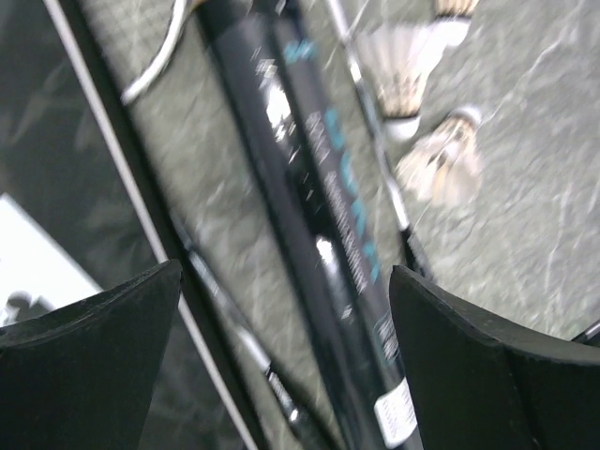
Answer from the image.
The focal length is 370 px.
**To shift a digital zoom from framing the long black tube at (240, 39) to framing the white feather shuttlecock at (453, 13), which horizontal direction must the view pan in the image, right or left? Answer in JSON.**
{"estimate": "right"}

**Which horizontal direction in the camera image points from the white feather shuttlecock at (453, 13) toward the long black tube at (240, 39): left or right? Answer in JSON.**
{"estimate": "left"}

